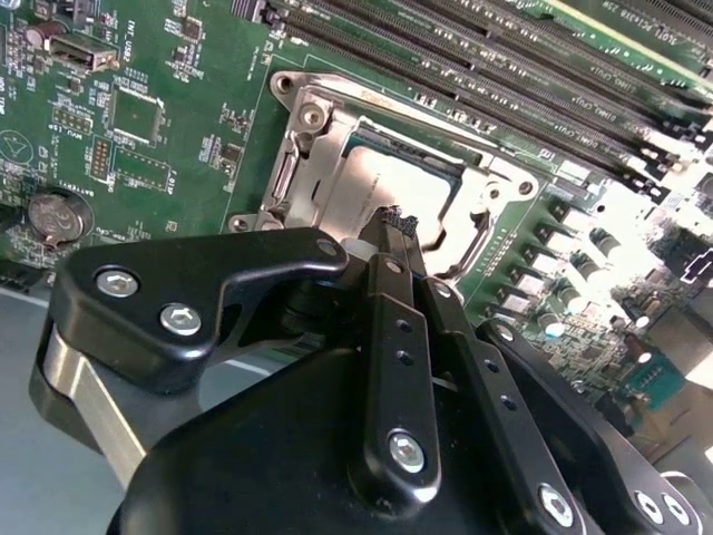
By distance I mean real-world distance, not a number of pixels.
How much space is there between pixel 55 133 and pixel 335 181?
0.341 ft

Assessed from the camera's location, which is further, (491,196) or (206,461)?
(491,196)

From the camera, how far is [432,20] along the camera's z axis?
0.136 m

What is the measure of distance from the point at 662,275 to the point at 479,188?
9.6 cm

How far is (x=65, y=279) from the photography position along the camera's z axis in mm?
68

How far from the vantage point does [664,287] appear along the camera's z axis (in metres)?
0.189

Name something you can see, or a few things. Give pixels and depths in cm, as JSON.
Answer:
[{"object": "cpu cover", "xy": [319, 166], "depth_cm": 15.6}, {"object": "green motherboard", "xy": [167, 166], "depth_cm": 16.5}]

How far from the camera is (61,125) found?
0.157 meters

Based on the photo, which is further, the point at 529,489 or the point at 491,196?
the point at 491,196

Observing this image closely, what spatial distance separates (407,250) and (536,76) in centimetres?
7.2

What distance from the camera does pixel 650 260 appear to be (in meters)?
0.183

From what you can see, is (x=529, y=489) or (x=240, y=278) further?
(x=240, y=278)

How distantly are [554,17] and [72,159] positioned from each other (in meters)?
0.174

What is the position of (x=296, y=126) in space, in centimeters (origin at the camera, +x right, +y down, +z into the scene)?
(-2.0, -4.8, 15.1)

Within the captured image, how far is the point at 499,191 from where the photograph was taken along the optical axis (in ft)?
0.529

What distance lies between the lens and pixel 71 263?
0.233 feet

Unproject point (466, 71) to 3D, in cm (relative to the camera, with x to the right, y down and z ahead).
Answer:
(3.6, -6.3, 14.4)

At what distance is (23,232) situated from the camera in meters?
0.180
